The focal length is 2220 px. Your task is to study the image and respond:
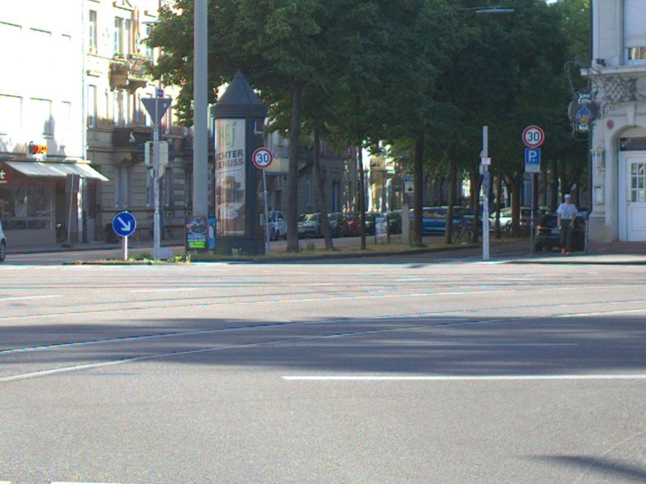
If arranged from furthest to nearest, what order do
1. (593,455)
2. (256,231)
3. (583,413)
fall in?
(256,231) > (583,413) > (593,455)

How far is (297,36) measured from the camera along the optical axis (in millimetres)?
67498

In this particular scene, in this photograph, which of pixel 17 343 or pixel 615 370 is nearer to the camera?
pixel 615 370

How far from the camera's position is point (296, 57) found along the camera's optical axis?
229 ft

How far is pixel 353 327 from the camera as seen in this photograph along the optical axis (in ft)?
75.0

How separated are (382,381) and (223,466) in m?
5.32

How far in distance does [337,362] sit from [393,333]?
134 inches

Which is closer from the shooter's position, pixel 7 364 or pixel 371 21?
pixel 7 364

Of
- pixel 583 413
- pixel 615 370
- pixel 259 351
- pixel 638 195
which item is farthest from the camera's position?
pixel 638 195

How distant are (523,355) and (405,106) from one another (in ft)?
200

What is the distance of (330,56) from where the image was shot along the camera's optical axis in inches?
2702

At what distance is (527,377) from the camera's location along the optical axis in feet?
57.1

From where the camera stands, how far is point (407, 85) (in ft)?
233

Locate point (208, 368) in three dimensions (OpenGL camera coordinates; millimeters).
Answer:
(-912, -995, -17674)

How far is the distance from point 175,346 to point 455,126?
6045cm

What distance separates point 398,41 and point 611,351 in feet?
163

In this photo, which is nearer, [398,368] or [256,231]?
[398,368]

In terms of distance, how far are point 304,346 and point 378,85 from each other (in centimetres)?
5260

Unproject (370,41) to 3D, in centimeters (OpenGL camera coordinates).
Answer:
(145, 610, -6842)

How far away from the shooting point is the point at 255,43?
68.4 m

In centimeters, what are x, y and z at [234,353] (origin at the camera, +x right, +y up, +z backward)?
(-76, -95, -1906)

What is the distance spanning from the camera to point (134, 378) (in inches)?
660

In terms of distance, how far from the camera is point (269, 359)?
1874 centimetres
